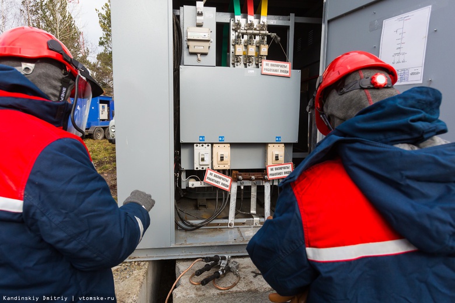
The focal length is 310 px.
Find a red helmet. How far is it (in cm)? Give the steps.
Position in the image: (342, 71)
Opposite edges: (314, 105), (372, 54)
Apparent size = sqrt((372 - 314)**2 + (105 - 54)**2) = 77 px
Physical size ~ 25.1 cm
Distance = focal length * physical size / apparent size = 310 * 25.1 / 77 = 101.1 cm
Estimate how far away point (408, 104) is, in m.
0.768
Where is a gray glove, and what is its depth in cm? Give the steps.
Position in the image: (140, 199)
Opposite edges: (128, 197), (154, 203)
Apparent size = sqrt((154 - 128)**2 + (203 - 197)**2) = 27 px
Physical size ~ 10.3 cm
Distance = focal length * physical size / apparent size = 310 * 10.3 / 27 = 118.3 cm
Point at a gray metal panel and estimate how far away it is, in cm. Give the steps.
Position in the image: (237, 105)
Opposite edges: (180, 102), (298, 109)
Apparent size = sqrt((298 - 180)**2 + (109 - 102)**2) = 118 px
Physical size ~ 71.4 cm
Distance = focal length * physical size / apparent size = 310 * 71.4 / 118 = 187.6 cm
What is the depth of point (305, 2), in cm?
240.7
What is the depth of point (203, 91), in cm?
182.4
